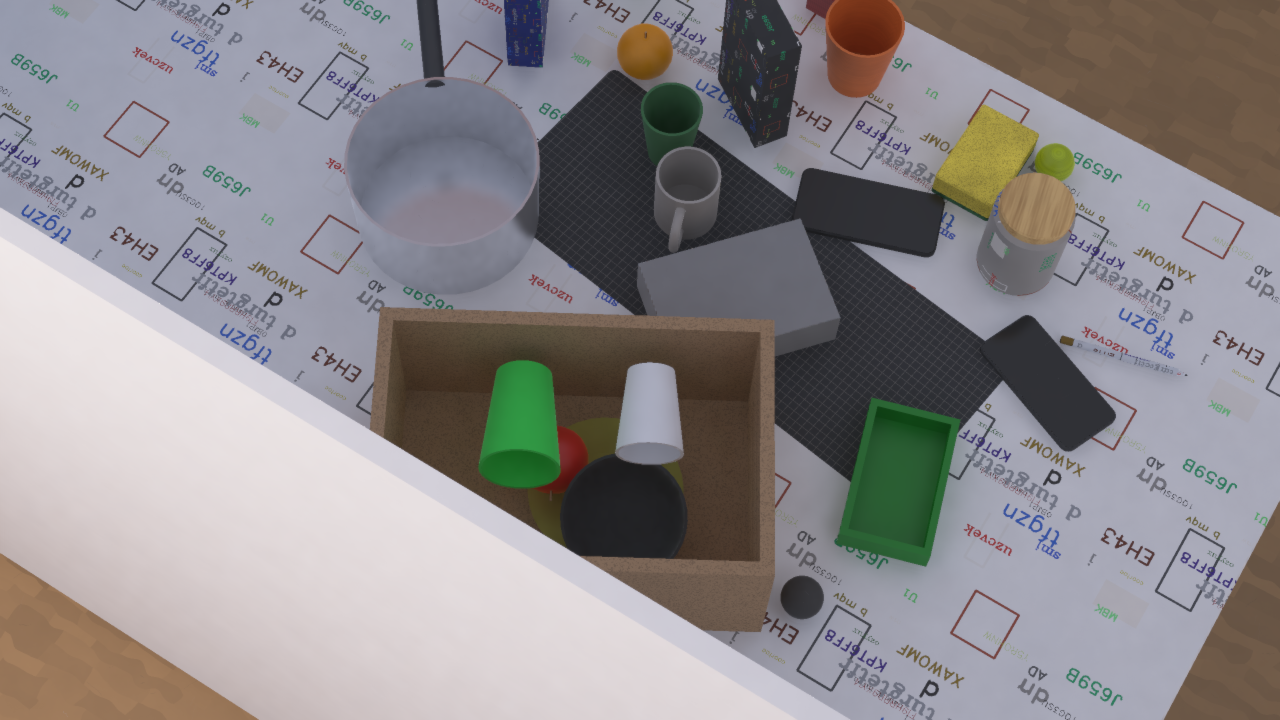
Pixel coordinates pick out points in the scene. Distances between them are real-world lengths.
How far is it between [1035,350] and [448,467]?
0.62 m

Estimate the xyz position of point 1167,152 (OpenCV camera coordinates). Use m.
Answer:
(0.824, -0.324, 3.319)

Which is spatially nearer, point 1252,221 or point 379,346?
point 379,346

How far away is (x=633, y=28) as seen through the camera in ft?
7.62

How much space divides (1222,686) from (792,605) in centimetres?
113.1

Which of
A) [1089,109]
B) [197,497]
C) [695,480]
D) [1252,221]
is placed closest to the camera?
[197,497]

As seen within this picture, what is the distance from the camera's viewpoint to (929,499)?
215.4 cm

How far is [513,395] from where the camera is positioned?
2.04 m

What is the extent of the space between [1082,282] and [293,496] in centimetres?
92.4

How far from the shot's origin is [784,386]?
2.21 meters

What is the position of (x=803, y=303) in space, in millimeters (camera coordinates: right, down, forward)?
(168, -58, 2187)

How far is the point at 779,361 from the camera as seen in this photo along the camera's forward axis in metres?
2.22

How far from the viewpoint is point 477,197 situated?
7.500 feet

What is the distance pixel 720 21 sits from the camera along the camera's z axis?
2392 millimetres

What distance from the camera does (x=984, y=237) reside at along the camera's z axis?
2.22 m

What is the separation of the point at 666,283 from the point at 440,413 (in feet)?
0.88

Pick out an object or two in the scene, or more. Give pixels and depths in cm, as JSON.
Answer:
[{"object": "sponge", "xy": [984, 161], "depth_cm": 228.4}, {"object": "mug", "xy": [686, 194], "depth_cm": 229.3}]

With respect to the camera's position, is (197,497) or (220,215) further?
(220,215)
